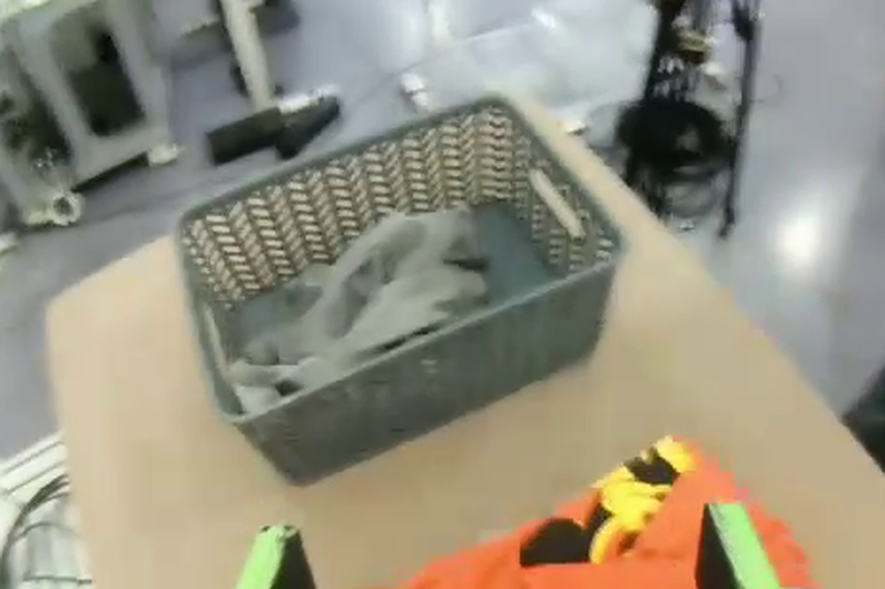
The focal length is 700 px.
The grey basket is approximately three hundred six millimetres in width.
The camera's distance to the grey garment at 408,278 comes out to five hundred twenty-one millimetres.
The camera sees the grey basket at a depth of six hundred thirteen millimetres.
